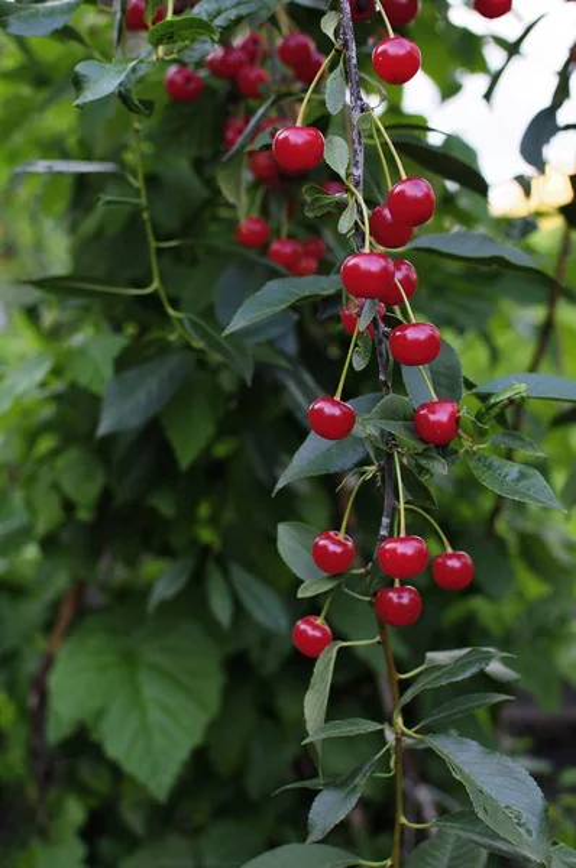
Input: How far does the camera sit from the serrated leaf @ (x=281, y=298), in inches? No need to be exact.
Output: 22
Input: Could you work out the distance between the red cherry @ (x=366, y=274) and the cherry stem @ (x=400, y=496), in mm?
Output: 83
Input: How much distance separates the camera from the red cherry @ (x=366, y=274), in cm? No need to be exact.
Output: 49
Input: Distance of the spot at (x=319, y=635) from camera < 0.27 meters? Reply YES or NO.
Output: NO.
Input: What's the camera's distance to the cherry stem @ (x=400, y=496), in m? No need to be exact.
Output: 0.51
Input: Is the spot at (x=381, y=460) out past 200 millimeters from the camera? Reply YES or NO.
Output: YES.
